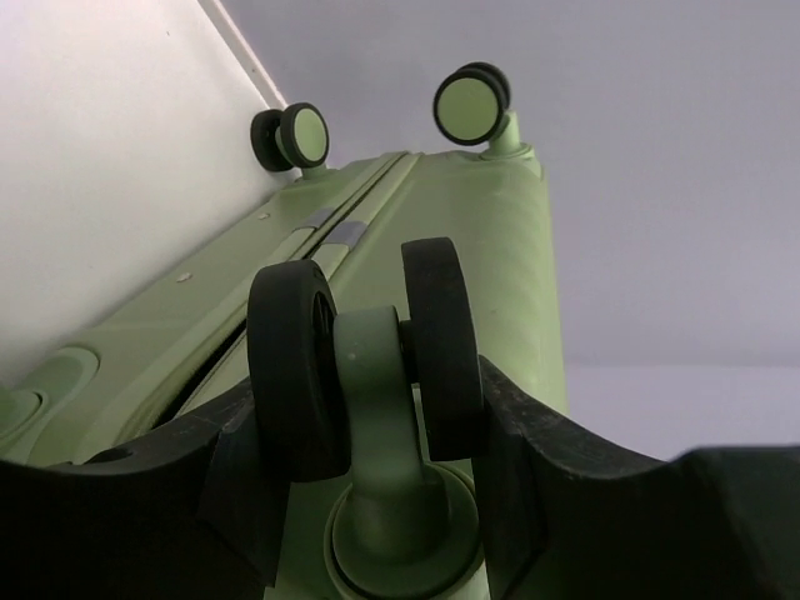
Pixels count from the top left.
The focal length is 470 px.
<question>Looking at this picture, how long is the wheel at (301, 413), in inches? A rough figure will do.</question>
<answer>2 inches</answer>
<question>check: width of the wheel at (301, 413) < 2 inches? (yes/no)</question>
<answer>yes</answer>
